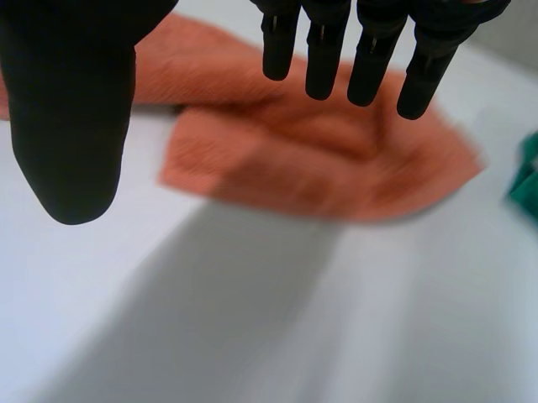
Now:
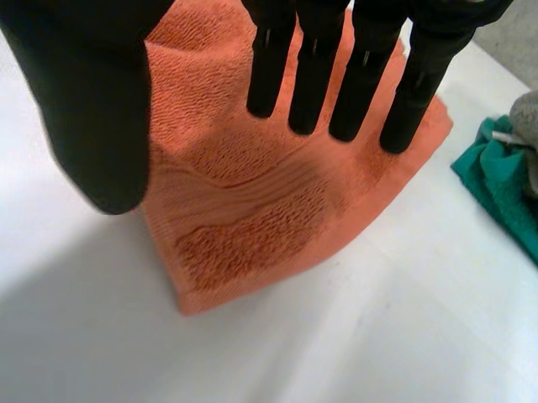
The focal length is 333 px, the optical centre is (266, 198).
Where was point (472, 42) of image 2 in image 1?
[486, 56]
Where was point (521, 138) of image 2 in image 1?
out of view
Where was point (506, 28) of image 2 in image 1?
[518, 38]
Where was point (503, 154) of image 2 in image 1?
out of view
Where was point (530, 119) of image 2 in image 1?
out of view
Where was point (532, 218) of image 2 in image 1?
out of view
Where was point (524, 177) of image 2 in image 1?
out of view
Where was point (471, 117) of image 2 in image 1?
[507, 140]
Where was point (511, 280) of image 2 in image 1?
out of view
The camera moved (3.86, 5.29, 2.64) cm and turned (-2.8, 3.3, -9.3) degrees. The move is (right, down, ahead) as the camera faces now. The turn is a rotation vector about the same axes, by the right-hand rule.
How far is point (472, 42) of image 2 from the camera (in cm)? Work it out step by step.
Same point in image 1: (486, 56)
Lens distortion: small
With the camera's turn undone = (486, 56) rotated by (2.8, -3.3, 9.3) degrees = (484, 78)
Parallax in y = 78 - 42 = 36 px
Pixels from centre = 78 - 198 = -120 px
Depth = (focal length * move down - pixels from centre * move ahead) / parallax = (333 * 5.29 - (-120) * 2.64) / 36 = (1761.57 - (-316.8)) / 36 = 2078.37 / 36 = 57.7 cm
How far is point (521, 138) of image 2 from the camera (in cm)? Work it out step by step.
Same point in image 1: out of view, so can't triangulate
Estimated depth ≈ 30.0 cm
